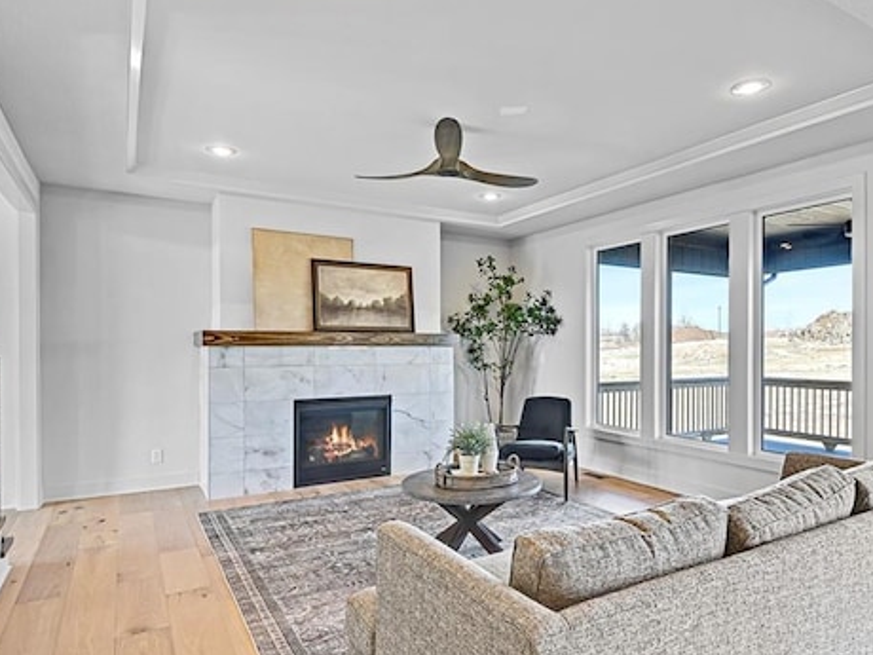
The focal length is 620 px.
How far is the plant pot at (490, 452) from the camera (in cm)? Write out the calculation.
Endpoints: (491, 423), (489, 474)
Real size: about 29.8 cm
Apparent size = sqrt((491 - 489)^2 + (474 - 423)^2) = 51 px
Depth = focal length * real size / apparent size = 620 * 29.8 / 51 = 362.3 cm
